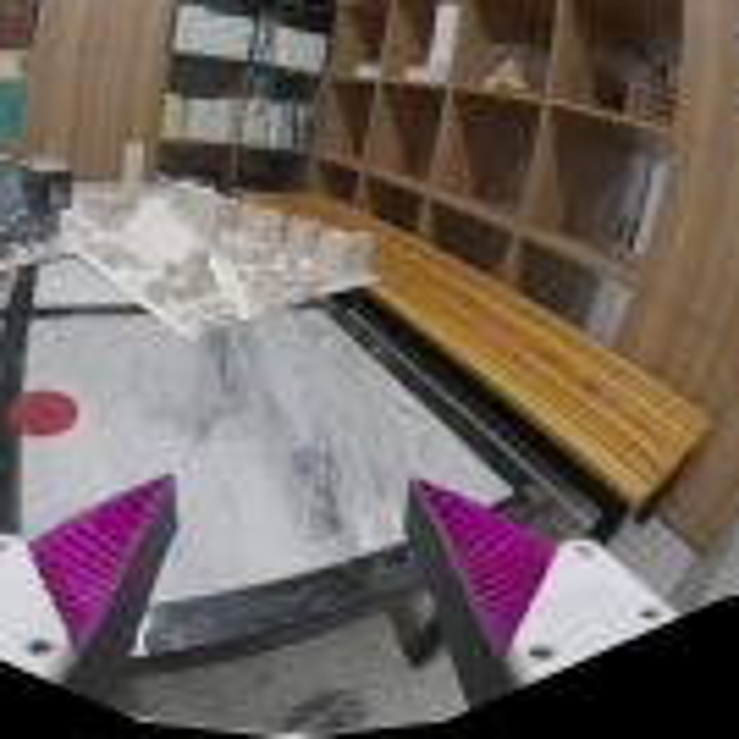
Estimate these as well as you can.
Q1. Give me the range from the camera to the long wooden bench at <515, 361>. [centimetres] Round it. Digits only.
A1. 115

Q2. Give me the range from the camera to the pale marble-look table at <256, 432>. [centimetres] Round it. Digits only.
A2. 58

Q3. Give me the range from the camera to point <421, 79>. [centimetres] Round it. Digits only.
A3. 196

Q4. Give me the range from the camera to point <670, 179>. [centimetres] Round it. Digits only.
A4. 114

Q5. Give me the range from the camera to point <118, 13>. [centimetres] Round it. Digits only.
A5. 165

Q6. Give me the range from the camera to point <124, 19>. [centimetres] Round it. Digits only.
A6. 168

